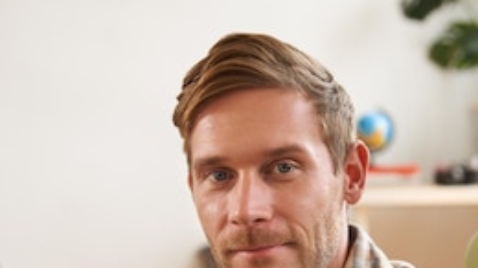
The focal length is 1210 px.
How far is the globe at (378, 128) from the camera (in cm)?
396.3
